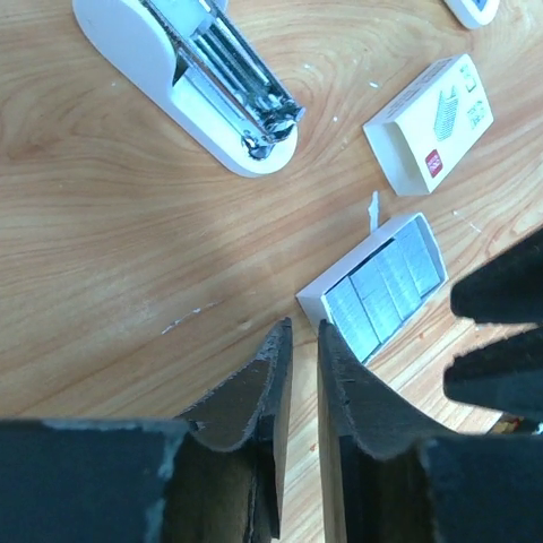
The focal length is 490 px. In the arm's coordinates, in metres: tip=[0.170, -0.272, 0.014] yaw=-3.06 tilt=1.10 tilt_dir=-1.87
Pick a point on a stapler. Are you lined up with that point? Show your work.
Stapler: at (172, 42)
Going straight down, the gripper lands at: (305, 333)
Error right in the picture: about -0.052 m
Error up in the picture: about 0.066 m
Picture right, in the arm's axes = (cos(yaw), sin(yaw)) = (cos(-3.06), sin(-3.06)) = (-0.997, -0.082)
Picture up, in the arm's axes = (-sin(yaw), cos(yaw)) = (0.082, -0.997)
Move = error right * picture right + error up * picture up = -0.052 * (-0.997, -0.082) + 0.066 * (0.082, -0.997) = (0.057, -0.062) m
New position = tip + move = (0.170, -0.272) + (0.057, -0.062) = (0.227, -0.334) m
Length of the move = sqrt(0.057^2 + (-0.062)^2) = 0.084 m
Lined up (within 0.02 m)? 0.084 >= 0.02, so no
